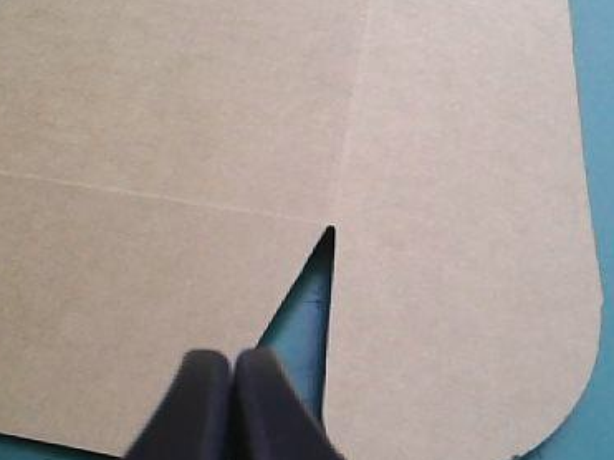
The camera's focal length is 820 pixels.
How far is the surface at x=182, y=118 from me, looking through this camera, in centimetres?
34.7cm.
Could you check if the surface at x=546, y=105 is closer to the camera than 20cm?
No.
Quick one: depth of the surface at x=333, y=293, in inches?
11.8in.
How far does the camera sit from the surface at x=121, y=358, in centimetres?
27.2cm.
